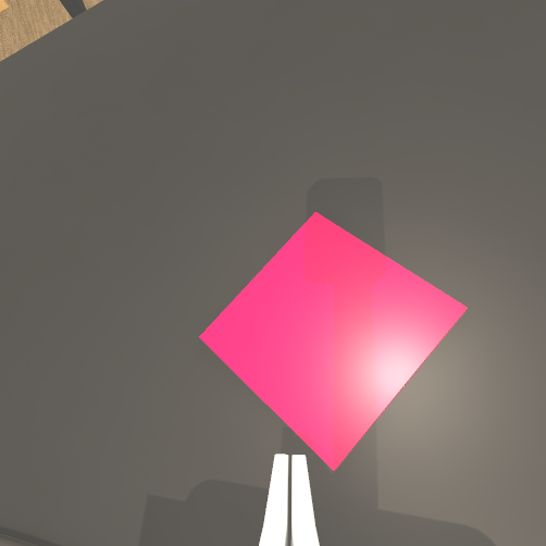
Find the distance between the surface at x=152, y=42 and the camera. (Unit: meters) about 0.301 m
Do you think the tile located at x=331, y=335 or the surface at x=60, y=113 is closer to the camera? the tile located at x=331, y=335
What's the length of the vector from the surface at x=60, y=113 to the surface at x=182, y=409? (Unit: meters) about 0.232 m
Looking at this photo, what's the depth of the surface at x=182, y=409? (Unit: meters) about 0.175 m
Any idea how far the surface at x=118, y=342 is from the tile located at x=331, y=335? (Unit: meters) about 0.102 m
